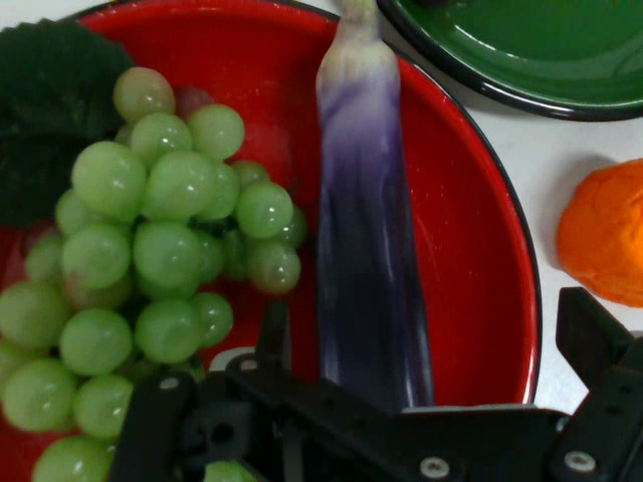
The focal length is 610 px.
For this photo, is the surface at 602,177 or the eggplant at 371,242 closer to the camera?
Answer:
the eggplant at 371,242
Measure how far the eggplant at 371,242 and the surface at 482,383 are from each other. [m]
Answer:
0.083 m
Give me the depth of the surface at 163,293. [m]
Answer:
0.195 m
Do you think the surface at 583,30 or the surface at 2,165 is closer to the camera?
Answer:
the surface at 2,165
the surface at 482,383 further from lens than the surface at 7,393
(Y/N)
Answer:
Y
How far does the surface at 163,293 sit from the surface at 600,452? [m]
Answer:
0.138 m
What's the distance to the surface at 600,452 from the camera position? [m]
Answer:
0.095 m
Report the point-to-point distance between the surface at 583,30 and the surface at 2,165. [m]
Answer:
0.249 m
